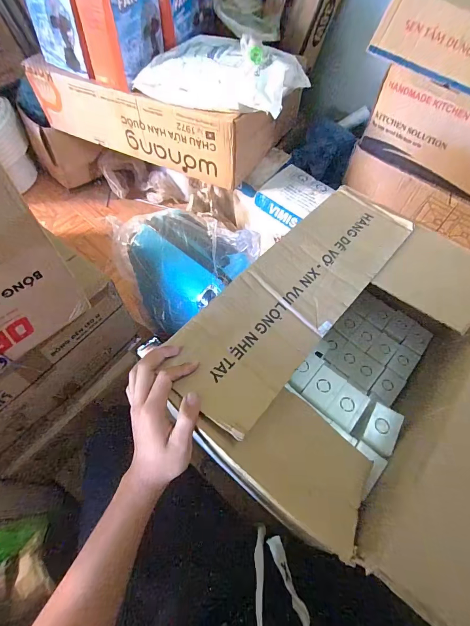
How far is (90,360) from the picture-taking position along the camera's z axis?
27.46 inches

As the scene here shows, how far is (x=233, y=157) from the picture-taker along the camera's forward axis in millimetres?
1038

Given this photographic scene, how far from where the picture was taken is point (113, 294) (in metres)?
0.623

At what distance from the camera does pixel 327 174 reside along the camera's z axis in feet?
4.832

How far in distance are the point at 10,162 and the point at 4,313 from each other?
1.501 metres

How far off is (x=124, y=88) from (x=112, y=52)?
94mm

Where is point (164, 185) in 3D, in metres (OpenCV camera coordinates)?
(-0.354, -0.643, 1.598)

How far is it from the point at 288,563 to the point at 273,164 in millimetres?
1234

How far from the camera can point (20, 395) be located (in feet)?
1.856

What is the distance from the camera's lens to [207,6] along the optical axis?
117.1 centimetres

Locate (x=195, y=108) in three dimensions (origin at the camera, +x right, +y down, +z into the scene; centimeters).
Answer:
(-12.2, -62.9, 97.6)

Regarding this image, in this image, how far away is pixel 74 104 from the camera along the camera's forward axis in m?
1.220

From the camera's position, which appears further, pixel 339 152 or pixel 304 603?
pixel 339 152

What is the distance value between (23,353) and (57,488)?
0.411m

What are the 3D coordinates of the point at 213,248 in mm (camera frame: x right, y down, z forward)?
(-50, -148, 723)

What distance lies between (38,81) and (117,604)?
1624mm

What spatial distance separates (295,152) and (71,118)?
3.190ft

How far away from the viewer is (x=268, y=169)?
1.233 meters

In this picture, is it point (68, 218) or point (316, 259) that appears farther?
point (68, 218)

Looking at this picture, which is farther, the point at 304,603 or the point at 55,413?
the point at 55,413

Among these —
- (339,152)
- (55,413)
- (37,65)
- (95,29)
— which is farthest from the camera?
(339,152)

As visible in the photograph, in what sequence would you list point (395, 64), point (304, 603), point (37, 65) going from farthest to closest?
point (37, 65) > point (395, 64) > point (304, 603)

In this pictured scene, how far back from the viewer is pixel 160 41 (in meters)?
1.115
